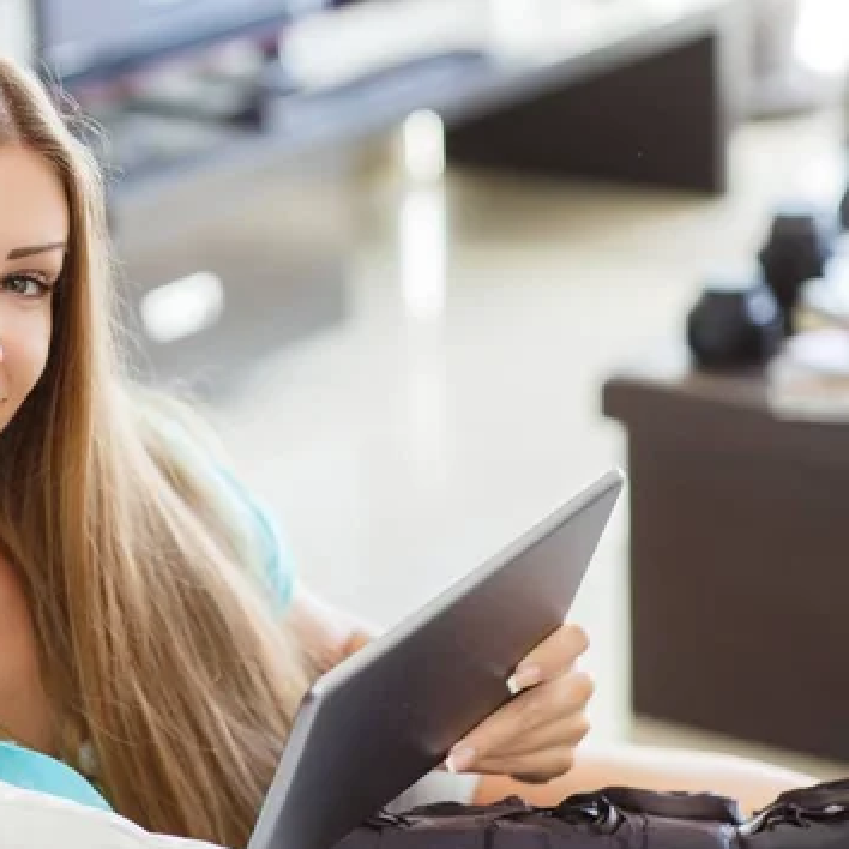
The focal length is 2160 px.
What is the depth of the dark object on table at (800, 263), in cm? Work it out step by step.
Edge pixels: (834, 224), (788, 331)
Actual size ≈ 15.0 cm
Size in pixels = √((834 - 788)² + (331 - 224)²) = 116 px
Distance from the camera = focal length · actual size / size in pixels = 2160 · 15.0 / 116 = 279.3 cm
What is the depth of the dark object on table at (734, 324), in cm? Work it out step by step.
Edge pixels: (685, 327), (784, 327)
Actual size ≈ 11.9 cm
Size in pixels = 784 - 685 = 99 px
Distance from the camera = focal length · actual size / size in pixels = 2160 · 11.9 / 99 = 259.6 cm
